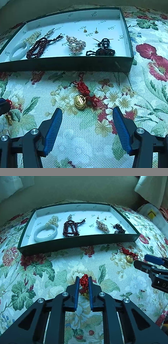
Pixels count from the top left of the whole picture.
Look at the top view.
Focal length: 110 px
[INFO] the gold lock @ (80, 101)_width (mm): 18
